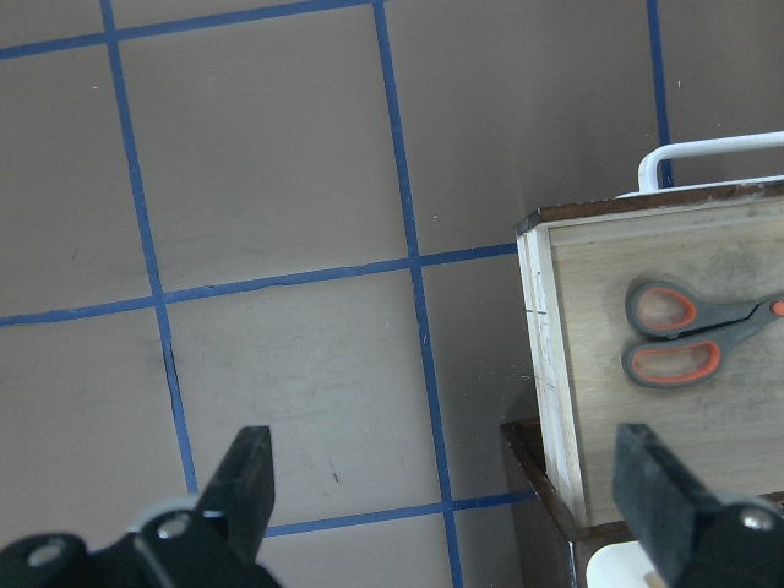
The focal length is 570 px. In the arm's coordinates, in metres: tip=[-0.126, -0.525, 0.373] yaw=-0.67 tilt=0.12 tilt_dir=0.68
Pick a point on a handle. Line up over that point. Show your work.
Handle: at (766, 140)
Spot straight below the gripper: (412, 300)
Gap right in the picture ≈ 0.233 m
Gap up in the picture ≈ 0.118 m
Picture right, in the arm's axes = (cos(yaw), sin(yaw)) = (cos(-0.67), sin(-0.67)) = (0.784, -0.621)
Picture up, in the arm's axes = (-sin(yaw), cos(yaw)) = (0.621, 0.784)
Move = gap right * picture right + gap up * picture up = 0.233 * (0.784, -0.621) + 0.118 * (0.621, 0.784) = (0.256, -0.052) m
Target = tip + move = (-0.126, -0.525) + (0.256, -0.052) = (0.130, -0.577) m
Length of the move = sqrt(0.256^2 + (-0.052)^2) = 0.261 m
Lined up before the move (within 0.02 m)? 0.261 >= 0.02, so no
